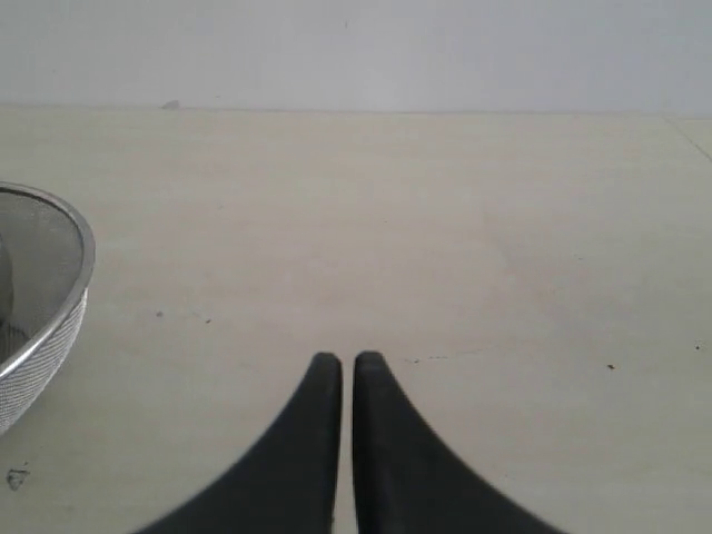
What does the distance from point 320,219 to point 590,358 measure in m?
0.234

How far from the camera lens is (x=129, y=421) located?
11.78 inches

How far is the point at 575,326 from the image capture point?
361mm

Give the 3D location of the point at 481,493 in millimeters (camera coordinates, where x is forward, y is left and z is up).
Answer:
(67, -15, -31)

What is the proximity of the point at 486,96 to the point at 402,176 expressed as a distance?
0.191m

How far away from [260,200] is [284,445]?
0.427 m

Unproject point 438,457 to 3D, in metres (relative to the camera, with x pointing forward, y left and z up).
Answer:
(0.075, -0.012, -0.029)

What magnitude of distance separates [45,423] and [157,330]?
3.17 inches

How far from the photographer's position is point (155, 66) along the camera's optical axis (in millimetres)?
635

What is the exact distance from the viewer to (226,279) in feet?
1.311

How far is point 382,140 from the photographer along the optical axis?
600 mm

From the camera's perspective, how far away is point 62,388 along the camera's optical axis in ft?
1.040

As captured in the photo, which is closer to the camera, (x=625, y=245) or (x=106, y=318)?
(x=106, y=318)

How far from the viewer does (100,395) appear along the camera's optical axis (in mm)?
313

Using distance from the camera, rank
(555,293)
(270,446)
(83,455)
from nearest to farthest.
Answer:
1. (270,446)
2. (83,455)
3. (555,293)

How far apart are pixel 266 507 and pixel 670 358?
344 millimetres

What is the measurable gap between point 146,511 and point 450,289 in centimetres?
23.1

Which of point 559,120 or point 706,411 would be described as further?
point 559,120

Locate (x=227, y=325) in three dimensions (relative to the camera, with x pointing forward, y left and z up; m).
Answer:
(0.360, 0.083, -0.055)

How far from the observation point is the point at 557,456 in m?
0.283

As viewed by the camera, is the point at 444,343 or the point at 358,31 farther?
the point at 358,31

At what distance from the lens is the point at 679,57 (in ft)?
2.003

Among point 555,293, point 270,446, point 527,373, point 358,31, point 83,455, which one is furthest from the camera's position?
point 358,31
